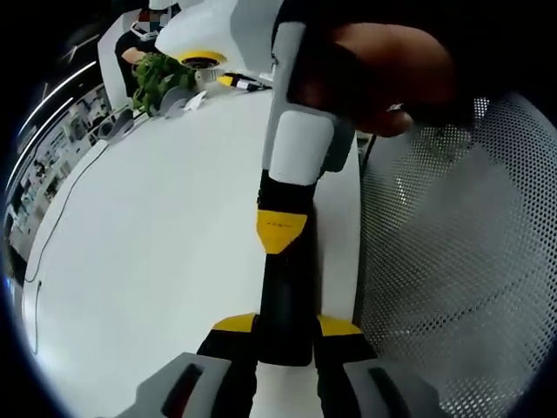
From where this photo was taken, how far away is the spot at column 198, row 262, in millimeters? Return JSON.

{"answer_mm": 149}

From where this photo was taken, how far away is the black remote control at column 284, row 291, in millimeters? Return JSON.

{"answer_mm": 121}

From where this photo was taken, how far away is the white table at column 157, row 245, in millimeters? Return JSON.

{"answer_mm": 158}

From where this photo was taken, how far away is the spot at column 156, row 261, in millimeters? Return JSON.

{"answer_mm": 147}

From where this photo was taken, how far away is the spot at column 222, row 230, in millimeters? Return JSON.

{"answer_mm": 168}

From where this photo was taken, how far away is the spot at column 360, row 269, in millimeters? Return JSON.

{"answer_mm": 146}

